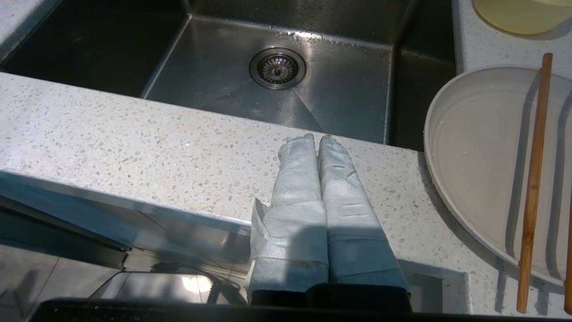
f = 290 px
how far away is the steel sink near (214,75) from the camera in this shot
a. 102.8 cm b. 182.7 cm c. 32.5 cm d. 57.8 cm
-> d. 57.8 cm
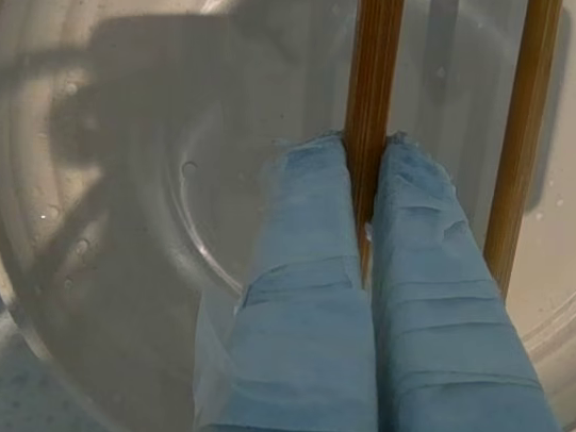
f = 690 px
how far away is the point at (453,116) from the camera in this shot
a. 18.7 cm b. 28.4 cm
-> a. 18.7 cm
